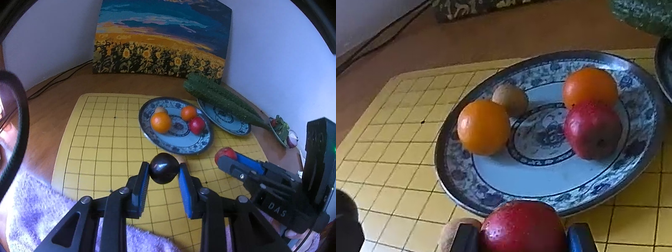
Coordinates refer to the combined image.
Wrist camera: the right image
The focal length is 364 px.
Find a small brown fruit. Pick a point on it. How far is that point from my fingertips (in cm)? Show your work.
Where the fingertips would meet: pixel (528, 241), depth ≈ 12.9 cm
Small brown fruit: pixel (509, 98), depth ≈ 24.3 cm
Ahead = object depth − fingertip depth = 24.3 − 12.9 = 11.4 cm
Right of the fingertips ≈ -1.2 cm
Down from the fingertips ≈ -6.5 cm
Distance = √(ahead² + right² + down²) = √(11.4² + (-1.2)² + (-6.5)²) = 13.2 cm
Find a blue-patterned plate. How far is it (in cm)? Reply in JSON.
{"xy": [632, 152], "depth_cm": 19.6}
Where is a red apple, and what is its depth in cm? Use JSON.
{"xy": [524, 242], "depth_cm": 11.0}
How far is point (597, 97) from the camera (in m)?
0.211
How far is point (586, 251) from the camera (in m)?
0.102
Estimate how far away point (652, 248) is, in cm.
16.1
